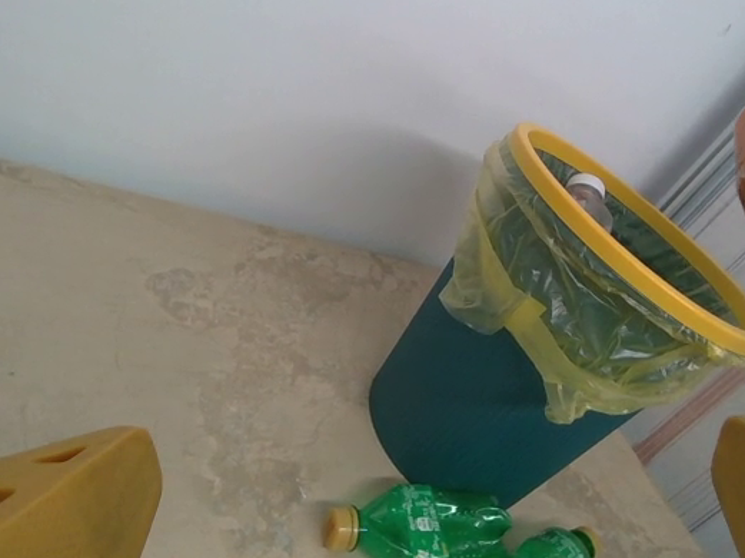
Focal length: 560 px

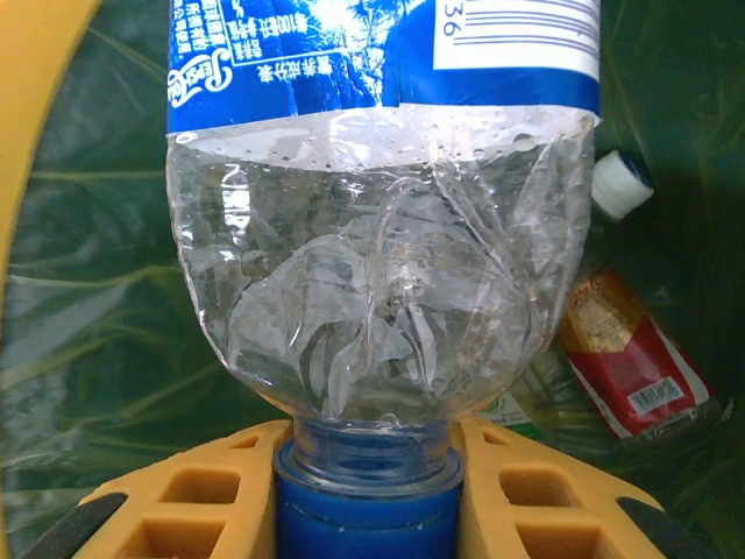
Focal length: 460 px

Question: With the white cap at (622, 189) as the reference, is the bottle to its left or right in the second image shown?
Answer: Left

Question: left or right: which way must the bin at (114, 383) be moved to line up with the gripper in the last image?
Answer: Right

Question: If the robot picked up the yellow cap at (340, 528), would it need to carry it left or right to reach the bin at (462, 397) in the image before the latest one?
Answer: Right

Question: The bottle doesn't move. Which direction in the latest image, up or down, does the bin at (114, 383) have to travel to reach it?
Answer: Up

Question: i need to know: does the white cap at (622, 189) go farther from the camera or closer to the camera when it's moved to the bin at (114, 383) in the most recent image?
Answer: Closer

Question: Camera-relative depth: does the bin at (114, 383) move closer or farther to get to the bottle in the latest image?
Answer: Closer

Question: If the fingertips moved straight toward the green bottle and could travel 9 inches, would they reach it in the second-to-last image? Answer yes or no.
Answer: No

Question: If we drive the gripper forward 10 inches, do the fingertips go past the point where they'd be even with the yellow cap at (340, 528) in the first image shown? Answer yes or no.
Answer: Yes

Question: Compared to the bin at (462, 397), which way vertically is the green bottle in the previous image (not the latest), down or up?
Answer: Down

